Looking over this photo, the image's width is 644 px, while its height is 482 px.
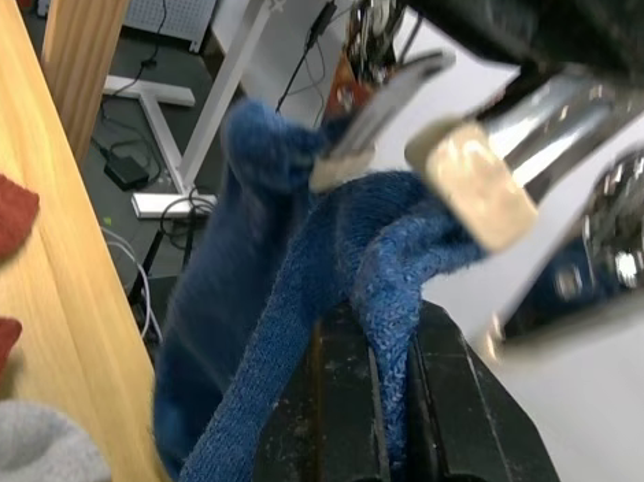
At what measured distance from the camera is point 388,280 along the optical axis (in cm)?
7.9

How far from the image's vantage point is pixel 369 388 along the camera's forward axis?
0.07 meters

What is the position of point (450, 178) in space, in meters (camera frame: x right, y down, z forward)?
(0.021, -0.010, 0.086)

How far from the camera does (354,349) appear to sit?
0.243ft

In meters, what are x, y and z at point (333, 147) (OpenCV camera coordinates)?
(0.003, -0.022, 0.125)

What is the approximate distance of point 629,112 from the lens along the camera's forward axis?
85mm

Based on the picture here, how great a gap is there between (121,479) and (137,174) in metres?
1.04

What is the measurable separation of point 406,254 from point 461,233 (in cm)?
1.2

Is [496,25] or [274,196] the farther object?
[274,196]

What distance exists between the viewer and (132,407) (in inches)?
9.55

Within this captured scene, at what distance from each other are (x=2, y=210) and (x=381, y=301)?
0.27 meters

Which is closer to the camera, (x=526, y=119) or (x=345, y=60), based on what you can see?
(x=526, y=119)

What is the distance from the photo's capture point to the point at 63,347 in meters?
0.25

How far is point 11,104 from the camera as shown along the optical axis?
351mm

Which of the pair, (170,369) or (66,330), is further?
(66,330)

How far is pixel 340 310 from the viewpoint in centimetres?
8.6

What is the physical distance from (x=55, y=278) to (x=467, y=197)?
24.8 cm

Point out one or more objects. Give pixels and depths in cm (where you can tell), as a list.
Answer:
- blue sock (358,273)
- clip (483,170): 8.7 cm
